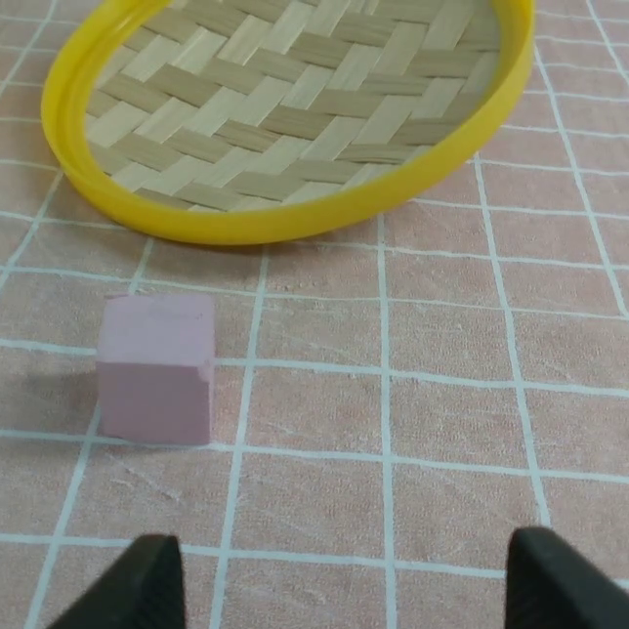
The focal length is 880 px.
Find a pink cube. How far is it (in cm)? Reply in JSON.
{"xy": [156, 335], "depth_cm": 27.2}
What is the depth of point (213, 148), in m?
0.40
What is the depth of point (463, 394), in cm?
31.1
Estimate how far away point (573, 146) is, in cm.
44.7
